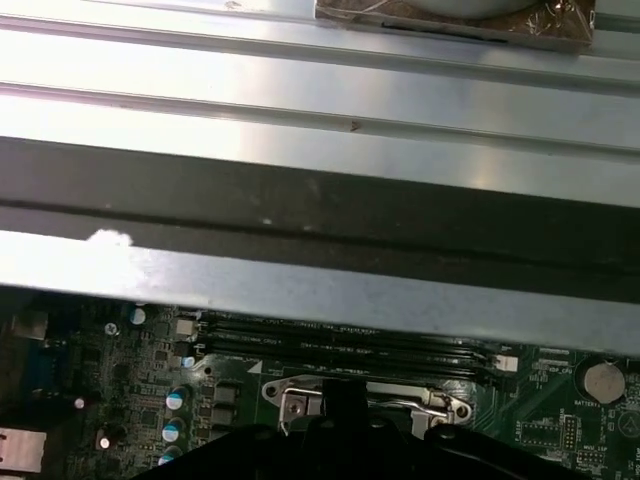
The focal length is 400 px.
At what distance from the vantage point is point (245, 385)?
194mm

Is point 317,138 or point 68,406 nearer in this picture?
point 68,406

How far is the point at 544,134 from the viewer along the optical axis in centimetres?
22.9

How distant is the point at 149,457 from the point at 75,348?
65mm

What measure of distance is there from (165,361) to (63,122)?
0.486 ft

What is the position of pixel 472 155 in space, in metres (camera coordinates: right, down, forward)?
(0.090, -0.052, 0.229)

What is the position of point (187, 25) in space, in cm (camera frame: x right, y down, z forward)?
(-7.5, -12.7, 22.8)

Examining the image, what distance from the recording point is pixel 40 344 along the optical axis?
188 millimetres

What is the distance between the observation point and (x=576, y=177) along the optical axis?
0.228 m

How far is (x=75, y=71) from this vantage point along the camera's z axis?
0.737 feet

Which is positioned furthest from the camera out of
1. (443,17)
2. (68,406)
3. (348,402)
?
(443,17)

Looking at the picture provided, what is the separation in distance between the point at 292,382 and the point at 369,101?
0.525 feet

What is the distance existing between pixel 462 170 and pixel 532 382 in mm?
118

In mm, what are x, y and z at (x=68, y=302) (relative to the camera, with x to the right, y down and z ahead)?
(-119, 28, 189)

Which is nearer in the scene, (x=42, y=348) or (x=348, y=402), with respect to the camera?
(x=348, y=402)

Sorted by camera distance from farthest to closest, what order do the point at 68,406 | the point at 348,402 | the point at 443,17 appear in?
the point at 443,17
the point at 68,406
the point at 348,402

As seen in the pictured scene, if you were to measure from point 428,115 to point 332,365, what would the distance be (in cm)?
15.0

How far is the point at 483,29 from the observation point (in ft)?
0.734

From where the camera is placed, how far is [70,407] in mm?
186

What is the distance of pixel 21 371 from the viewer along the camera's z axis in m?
0.180

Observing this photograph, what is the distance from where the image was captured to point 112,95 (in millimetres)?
226

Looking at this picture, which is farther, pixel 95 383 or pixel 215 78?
pixel 215 78

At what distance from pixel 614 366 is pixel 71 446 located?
0.865ft
